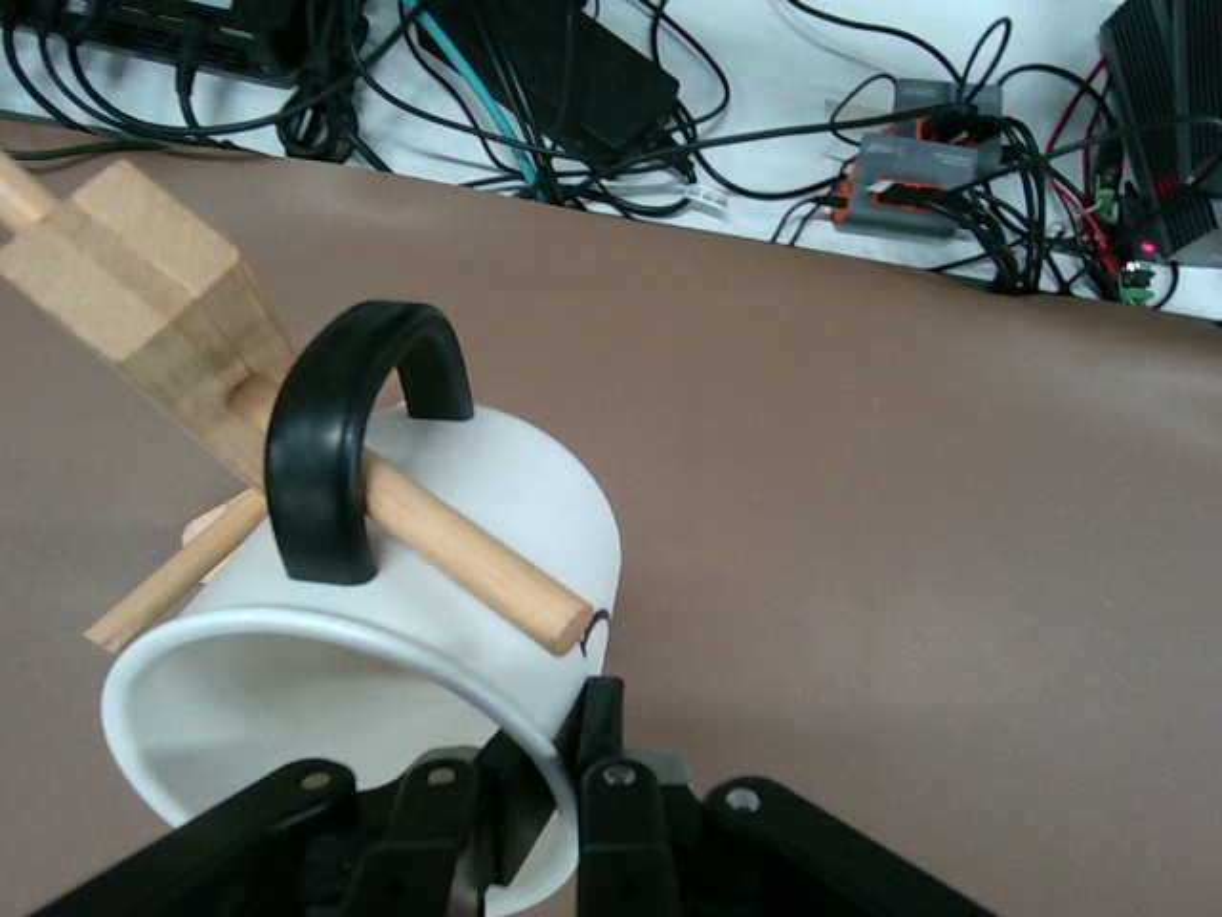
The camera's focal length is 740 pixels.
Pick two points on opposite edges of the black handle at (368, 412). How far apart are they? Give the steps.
Physical size ≈ 5.1 cm
Endpoints: (281, 556), (433, 308)
Size in pixels = √((433 − 281)² + (556 − 308)²) = 291 px
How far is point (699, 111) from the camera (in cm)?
57.7
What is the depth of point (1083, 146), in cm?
62.2
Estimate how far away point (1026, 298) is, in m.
0.57
